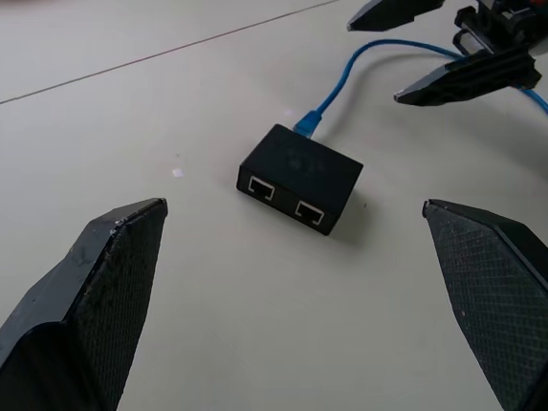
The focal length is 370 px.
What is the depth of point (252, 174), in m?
0.20
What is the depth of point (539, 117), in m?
0.32
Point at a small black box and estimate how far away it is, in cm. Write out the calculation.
Pixel: (294, 174)
Opposite edges: (251, 153), (346, 201)
Size in the image = sqrt((346 - 251)^2 + (201 - 153)^2) = 106 px
Real size: about 5.9 cm
Depth = focal length * real size / size in the image = 370 * 5.9 / 106 = 20.6 cm
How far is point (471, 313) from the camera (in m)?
0.08
